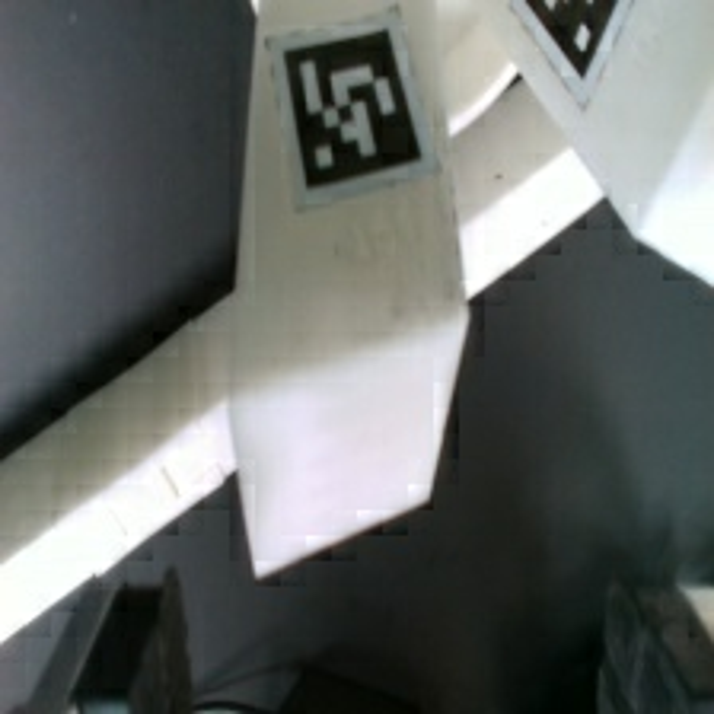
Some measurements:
How distant is the point at (x=307, y=282) from the point at (x=664, y=661)?
(A) 6 cm
(B) 18 cm
(C) 31 cm
(D) 10 cm
-> A
How far away does the point at (x=664, y=661) sit from the point where this was shot?
(A) 32 cm
(B) 15 cm
(C) 7 cm
(D) 3 cm
-> C
distance camera the point at (x=307, y=282)
(A) 16 cm
(B) 3 cm
(C) 34 cm
(D) 7 cm
-> D
